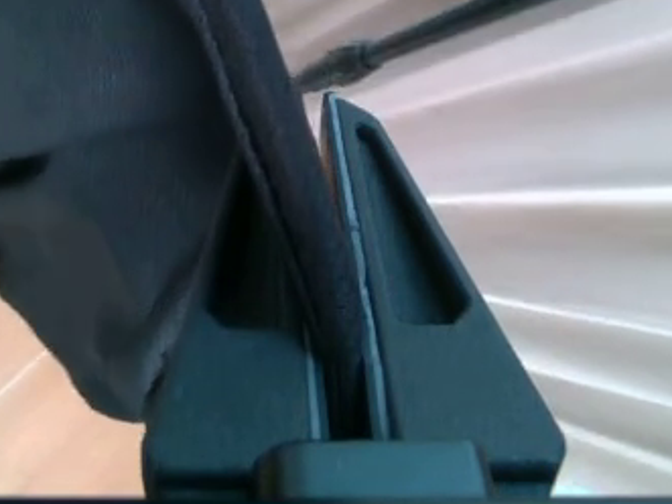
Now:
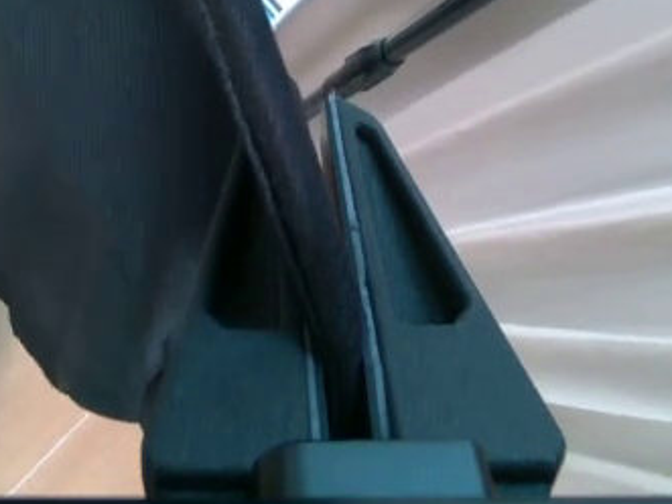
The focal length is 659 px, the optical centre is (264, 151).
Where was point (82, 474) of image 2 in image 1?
[46, 401]
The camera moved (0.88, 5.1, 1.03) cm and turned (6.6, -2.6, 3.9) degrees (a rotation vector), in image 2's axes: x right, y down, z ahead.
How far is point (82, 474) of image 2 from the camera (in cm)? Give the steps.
Same point in image 1: (46, 401)
Lens distortion: small
With the camera's turn undone = (46, 401) rotated by (-6.6, 2.6, -3.9) degrees = (89, 502)
Shift in y = 502 − 474 = 28 px
Pixels from centre = 502 − 151 = 351 px
Depth = (focal length × move down − pixels from centre × move ahead) ÷ shift = (659 × 5.1 − 351 × 1.03) ÷ 28 = (3360.9 − 361.53) ÷ 28 = 2999.37 ÷ 28 = 107.1 cm
